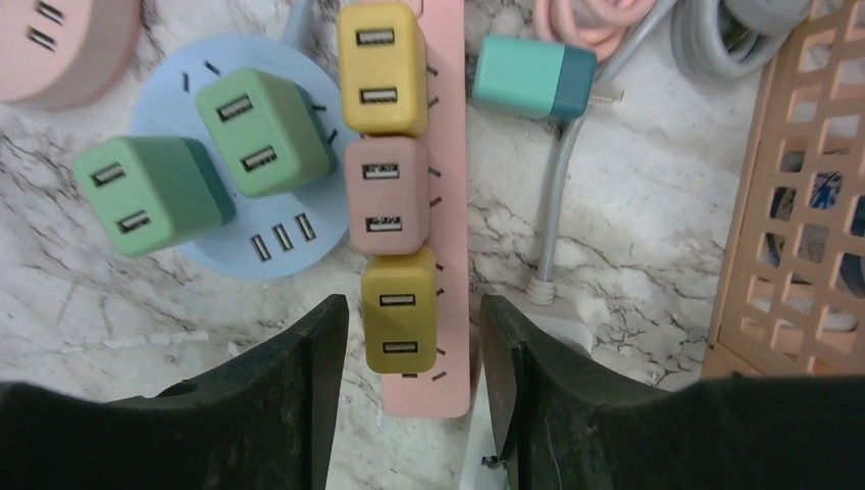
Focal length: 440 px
Should the plug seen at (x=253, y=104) be moved right in order to line up with the stationary gripper?
(A) Yes (B) No
Answer: A
Would a leftward move of the gripper carry it away from the blue round socket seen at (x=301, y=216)?
(A) Yes (B) No
Answer: B
To get the blue round socket onto the plug, is the required image direction down or up?
(A) down (B) up
Answer: B
Moving forward 1.6 inches, would the gripper's fingertips go farther than the blue round socket?
(A) Yes (B) No
Answer: B
